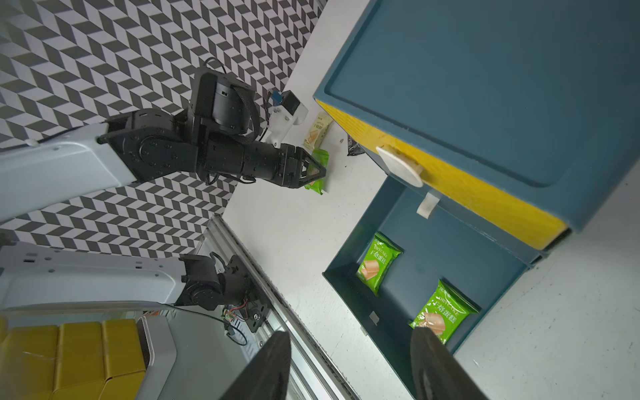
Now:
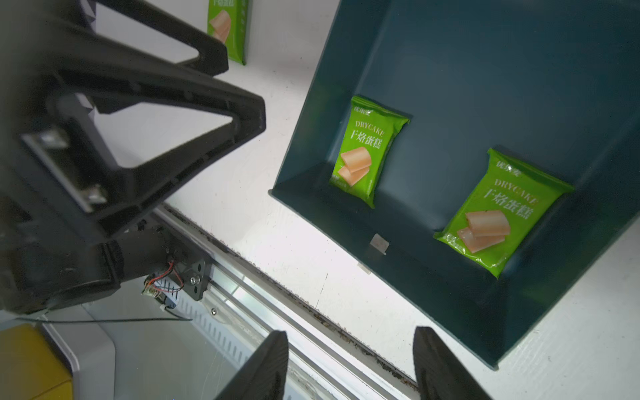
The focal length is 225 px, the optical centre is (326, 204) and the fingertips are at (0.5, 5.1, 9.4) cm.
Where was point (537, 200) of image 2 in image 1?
[458, 313]
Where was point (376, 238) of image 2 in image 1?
[373, 314]
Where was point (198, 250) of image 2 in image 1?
[265, 296]
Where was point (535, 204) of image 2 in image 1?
[457, 315]
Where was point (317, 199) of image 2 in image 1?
[346, 282]
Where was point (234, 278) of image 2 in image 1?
[280, 320]
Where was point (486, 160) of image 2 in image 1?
[436, 284]
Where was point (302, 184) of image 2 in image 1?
[340, 272]
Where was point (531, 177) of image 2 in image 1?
[455, 299]
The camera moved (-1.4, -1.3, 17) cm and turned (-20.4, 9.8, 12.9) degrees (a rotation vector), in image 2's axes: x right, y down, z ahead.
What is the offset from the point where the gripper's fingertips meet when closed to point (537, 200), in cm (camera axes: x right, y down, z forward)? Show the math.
In image 1: (458, 313)
Lens distortion: small
Corrected for the turn = (458, 313) rotated by (20.4, -9.8, -12.9) degrees = (412, 199)
Parallax in x = 412 − 537 = -125 px
Pixels from centre = 412 − 326 = 86 px
Depth = (focal length × move right − pixels from centre × move ahead) ÷ parallax = (225 × (-1.4) − 86 × 17) ÷ (-125) = (-315 − 1462) ÷ (-125) = -1777 ÷ (-125) = 14.2 cm
Right of the camera = (x − centre x) × depth ÷ focal length = (537 − 326) × 14.2 ÷ 225 = 13.3 cm
Down from the camera = (y − centre y) × depth ÷ focal length = (200 − 204) × 14.2 ÷ 225 = -0.3 cm
From the fingertips = (right, down, depth) − fingertips = (13.3, -0.3, 14.2) − (0.5, 5.1, 9.4) = (12.8, -5.4, 4.8) cm
Is that point where the fingertips would close? no
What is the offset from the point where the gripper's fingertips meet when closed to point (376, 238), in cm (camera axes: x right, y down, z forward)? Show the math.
In image 1: (373, 314)
Lens distortion: small, but non-square pixels can throw off triangulation
Depth ≈ 19.0 cm
Right of the camera ≈ 4.3 cm
Down from the camera ≈ 2.7 cm
From the fingertips = (right, down, depth) − fingertips = (4.3, 2.7, 19.0) − (0.5, 5.1, 9.4) = (3.8, -2.4, 9.6) cm
Is that point where the fingertips would close? no
